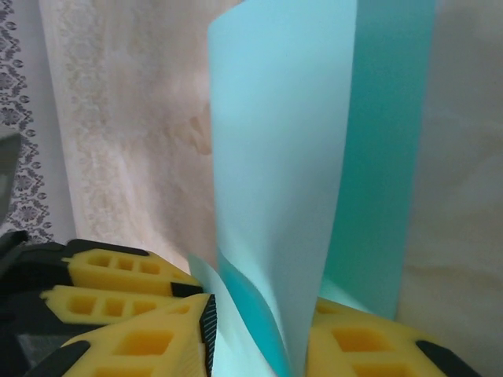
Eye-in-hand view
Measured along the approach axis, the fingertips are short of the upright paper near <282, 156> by 3.8 cm.
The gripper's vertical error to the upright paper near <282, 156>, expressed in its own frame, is 3.5 cm up.
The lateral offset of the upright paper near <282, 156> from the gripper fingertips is 1.1 cm to the right.
